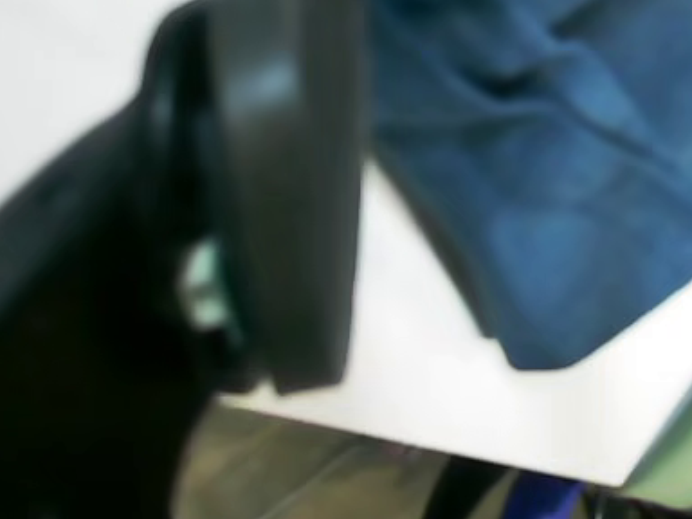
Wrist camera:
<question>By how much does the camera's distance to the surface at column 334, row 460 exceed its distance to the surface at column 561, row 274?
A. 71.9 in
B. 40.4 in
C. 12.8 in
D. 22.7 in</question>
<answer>B</answer>
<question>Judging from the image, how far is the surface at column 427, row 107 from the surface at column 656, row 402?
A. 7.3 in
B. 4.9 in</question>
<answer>B</answer>
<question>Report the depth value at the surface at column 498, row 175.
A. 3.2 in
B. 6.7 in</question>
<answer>B</answer>
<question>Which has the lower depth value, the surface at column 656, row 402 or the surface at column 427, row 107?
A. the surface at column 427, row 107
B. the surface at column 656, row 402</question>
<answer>A</answer>
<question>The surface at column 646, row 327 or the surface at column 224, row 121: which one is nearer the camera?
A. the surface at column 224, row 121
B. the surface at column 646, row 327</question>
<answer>A</answer>
